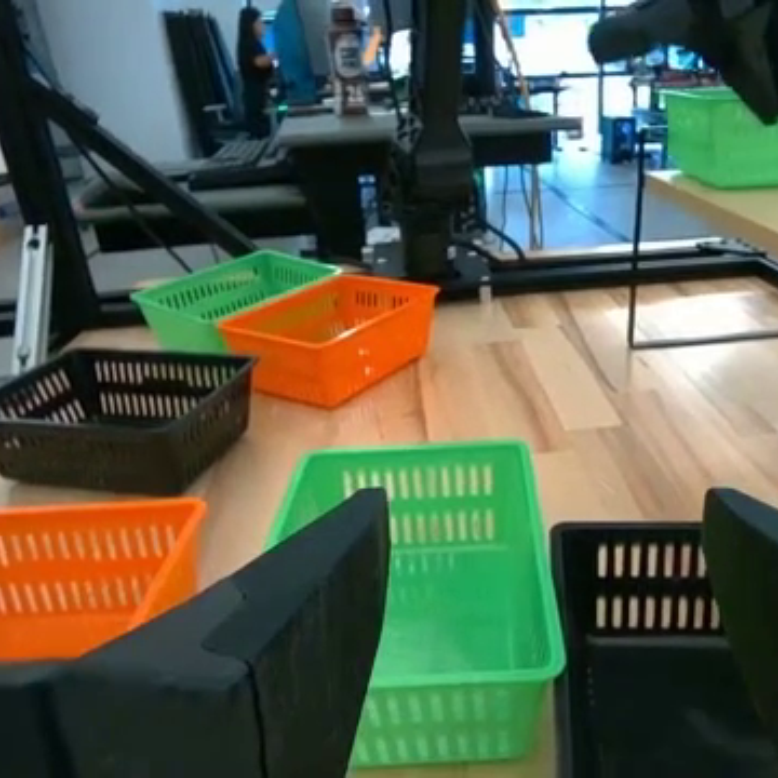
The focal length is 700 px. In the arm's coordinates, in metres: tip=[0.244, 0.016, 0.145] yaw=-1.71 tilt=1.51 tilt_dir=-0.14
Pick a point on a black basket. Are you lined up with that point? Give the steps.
Black basket: at (636, 584)
Spot straight below the gripper: below the image
Gap right in the image: about 0.046 m
Gap up in the image: about 0.142 m
Image right, in the arm's axes = (cos(yaw), sin(yaw)) = (cos(-1.71), sin(-1.71)) = (-0.139, -0.990)
Image up, in the arm's axes = (-sin(yaw), cos(yaw)) = (0.990, -0.139)
Move = gap right * image right + gap up * image up = 0.046 * (-0.139, -0.990) + 0.142 * (0.990, -0.139) = (0.134, -0.065) m
Target = tip + move = (0.244, 0.016) + (0.134, -0.065) = (0.378, -0.049) m
Length of the move = sqrt(0.134^2 + (-0.065)^2) = 0.149 m
Lined up (within 0.02 m)? 0.149 >= 0.02, so no
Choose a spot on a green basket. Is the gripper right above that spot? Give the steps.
Green basket: at (431, 565)
Spot straight below the gripper: below the image
Gap right in the image: about -0.046 m
Gap up in the image: about 0.193 m
Image right, in the arm's axes = (cos(yaw), sin(yaw)) = (cos(-1.71), sin(-1.71)) = (-0.139, -0.990)
Image up, in the arm's axes = (-sin(yaw), cos(yaw)) = (0.990, -0.139)
Move = gap right * image right + gap up * image up = -0.046 * (-0.139, -0.990) + 0.193 * (0.990, -0.139) = (0.197, 0.019) m
Target = tip + move = (0.244, 0.016) + (0.197, 0.019) = (0.441, 0.035) m
Length of the move = sqrt(0.197^2 + 0.019^2) = 0.198 m
Lined up (within 0.02 m)? 0.198 >= 0.02, so no
